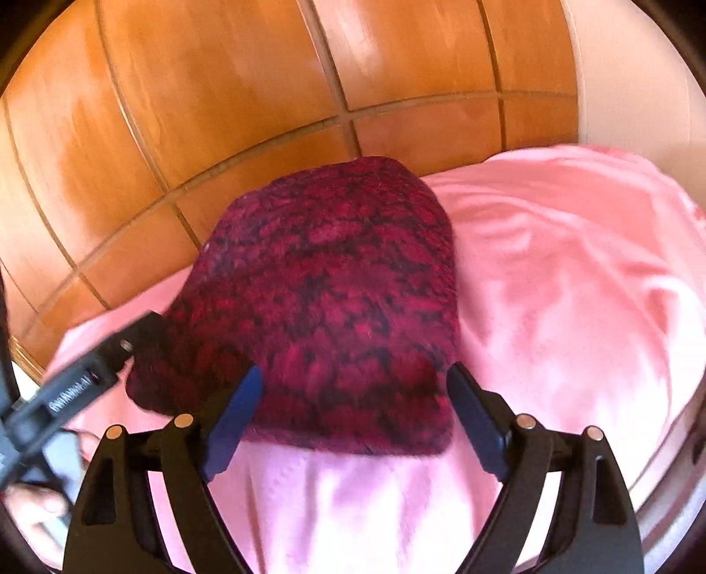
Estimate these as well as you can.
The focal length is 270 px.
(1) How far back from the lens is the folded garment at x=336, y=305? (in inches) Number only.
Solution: 5.9
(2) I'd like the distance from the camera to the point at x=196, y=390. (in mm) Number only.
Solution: 129
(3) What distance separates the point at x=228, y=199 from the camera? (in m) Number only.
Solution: 0.506
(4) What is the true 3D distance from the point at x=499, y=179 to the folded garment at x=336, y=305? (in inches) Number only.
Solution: 19.5
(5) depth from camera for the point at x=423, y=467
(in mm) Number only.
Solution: 162
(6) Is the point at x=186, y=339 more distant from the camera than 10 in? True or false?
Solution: False
